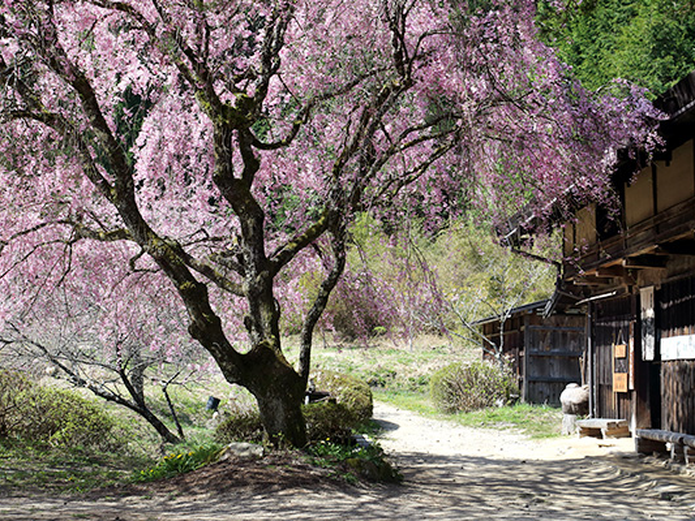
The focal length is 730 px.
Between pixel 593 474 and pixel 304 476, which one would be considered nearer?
pixel 304 476

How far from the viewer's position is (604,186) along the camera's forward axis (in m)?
10.8

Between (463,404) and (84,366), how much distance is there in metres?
11.1

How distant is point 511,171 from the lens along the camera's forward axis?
9.67 m

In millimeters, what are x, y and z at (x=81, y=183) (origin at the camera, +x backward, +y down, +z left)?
(-10314, -1089, 3732)

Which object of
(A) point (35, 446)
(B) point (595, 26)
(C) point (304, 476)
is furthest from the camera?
(B) point (595, 26)

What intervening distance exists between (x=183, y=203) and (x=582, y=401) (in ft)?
30.5

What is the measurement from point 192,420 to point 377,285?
6.72 metres

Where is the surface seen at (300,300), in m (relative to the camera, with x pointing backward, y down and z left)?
(-13.05, 0.71, 0.84)

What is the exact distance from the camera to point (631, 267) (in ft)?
39.2

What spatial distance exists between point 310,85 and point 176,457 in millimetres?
5516

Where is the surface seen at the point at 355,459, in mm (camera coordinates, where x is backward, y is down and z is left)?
(-9000, 2453, -97)

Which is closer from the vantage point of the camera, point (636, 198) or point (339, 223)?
point (339, 223)

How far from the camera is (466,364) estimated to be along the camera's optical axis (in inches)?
852

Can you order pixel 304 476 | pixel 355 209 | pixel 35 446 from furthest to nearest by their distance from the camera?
pixel 35 446, pixel 355 209, pixel 304 476

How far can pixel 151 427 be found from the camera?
568 inches

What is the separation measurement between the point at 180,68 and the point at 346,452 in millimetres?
5472

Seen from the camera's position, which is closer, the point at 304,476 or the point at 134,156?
the point at 304,476

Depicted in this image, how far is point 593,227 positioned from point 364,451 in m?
7.64

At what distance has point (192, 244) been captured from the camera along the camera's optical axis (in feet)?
37.2

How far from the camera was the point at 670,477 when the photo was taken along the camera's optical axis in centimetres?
952

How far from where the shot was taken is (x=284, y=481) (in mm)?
7944

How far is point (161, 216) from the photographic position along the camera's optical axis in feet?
42.7
